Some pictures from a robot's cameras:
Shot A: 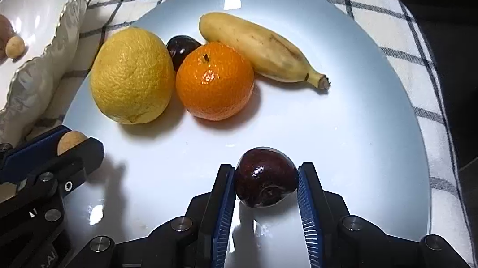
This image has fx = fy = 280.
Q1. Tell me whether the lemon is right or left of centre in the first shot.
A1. left

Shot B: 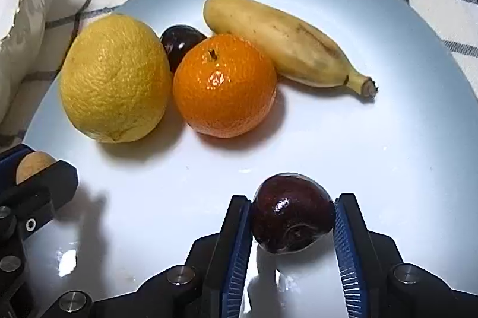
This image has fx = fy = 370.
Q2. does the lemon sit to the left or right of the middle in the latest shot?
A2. left

